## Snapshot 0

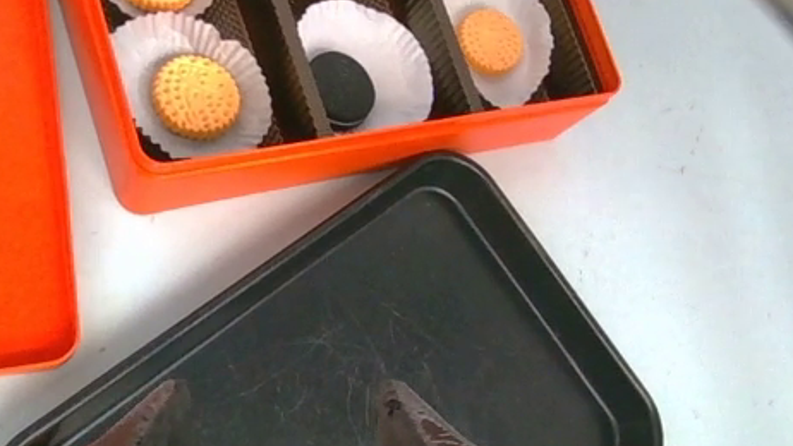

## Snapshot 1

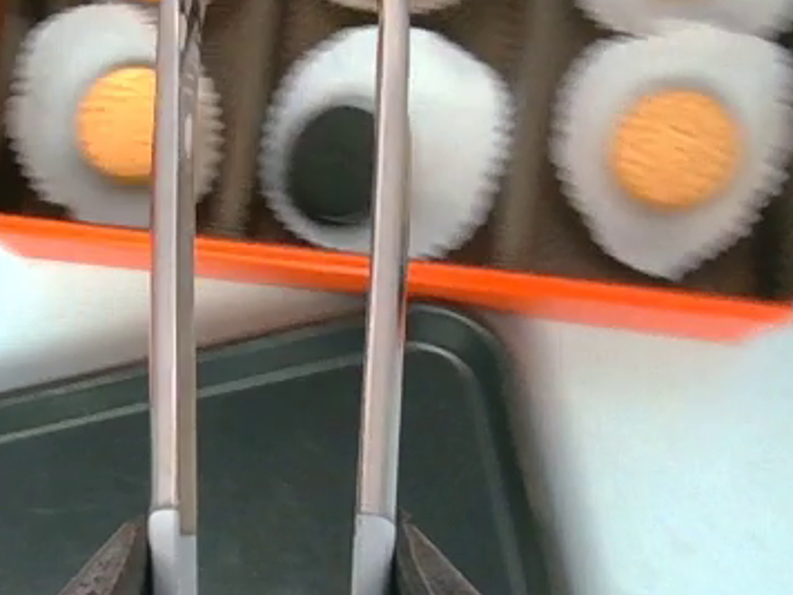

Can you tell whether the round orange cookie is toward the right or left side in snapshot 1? right
